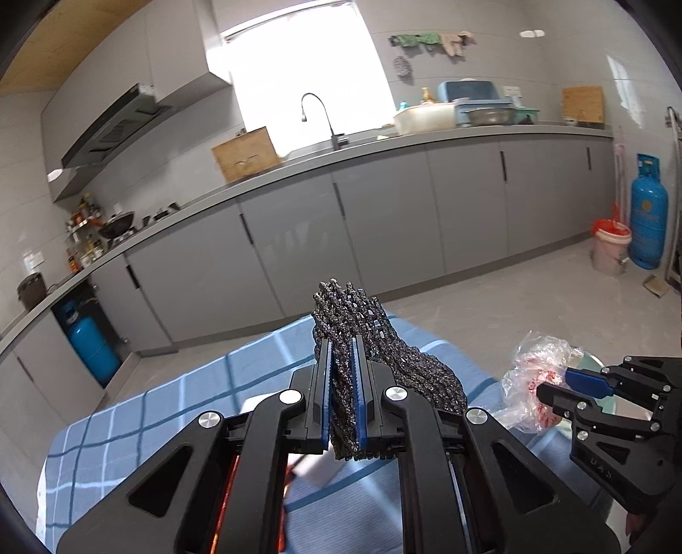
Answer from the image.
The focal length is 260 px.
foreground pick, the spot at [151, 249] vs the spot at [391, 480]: spot at [391, 480]
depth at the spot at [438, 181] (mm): 1044
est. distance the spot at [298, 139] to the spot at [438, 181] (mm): 916
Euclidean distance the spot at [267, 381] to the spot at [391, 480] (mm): 238
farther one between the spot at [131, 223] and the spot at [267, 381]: spot at [131, 223]
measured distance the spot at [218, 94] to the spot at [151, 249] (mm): 1068
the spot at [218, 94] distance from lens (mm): 1264
